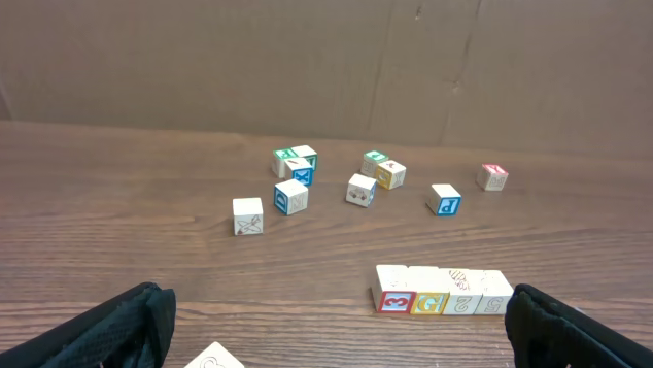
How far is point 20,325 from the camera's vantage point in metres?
0.255

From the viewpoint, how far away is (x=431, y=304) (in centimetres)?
30.0

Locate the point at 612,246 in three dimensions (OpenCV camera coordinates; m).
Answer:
(0.368, 0.081, 0.424)

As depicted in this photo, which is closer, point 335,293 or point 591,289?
point 335,293

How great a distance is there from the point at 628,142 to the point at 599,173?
0.478 ft

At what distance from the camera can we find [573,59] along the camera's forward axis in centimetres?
58.5

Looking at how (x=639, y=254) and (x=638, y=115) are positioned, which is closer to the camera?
(x=639, y=254)

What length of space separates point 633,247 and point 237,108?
0.624m

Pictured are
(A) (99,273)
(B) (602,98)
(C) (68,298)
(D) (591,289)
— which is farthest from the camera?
(B) (602,98)

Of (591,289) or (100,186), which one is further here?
(100,186)

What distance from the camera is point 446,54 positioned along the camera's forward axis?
0.568 metres

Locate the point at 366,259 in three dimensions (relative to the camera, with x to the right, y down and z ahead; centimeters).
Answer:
(4.3, 8.1, 35.9)

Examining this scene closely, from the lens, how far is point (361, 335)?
279 millimetres

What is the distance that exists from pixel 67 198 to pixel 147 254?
15.5 centimetres

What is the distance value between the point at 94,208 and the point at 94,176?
0.259 feet

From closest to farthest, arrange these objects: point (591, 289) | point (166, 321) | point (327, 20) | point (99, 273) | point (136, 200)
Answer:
1. point (166, 321)
2. point (99, 273)
3. point (591, 289)
4. point (136, 200)
5. point (327, 20)

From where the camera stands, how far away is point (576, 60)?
1.925 feet

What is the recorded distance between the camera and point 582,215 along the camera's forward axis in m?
0.482

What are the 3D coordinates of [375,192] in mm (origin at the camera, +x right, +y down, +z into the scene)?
(70, 12, 481)

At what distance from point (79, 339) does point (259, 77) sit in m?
0.558

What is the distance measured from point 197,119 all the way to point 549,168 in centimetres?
65.7

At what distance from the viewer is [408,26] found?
0.541m

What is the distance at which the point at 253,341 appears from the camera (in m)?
0.265
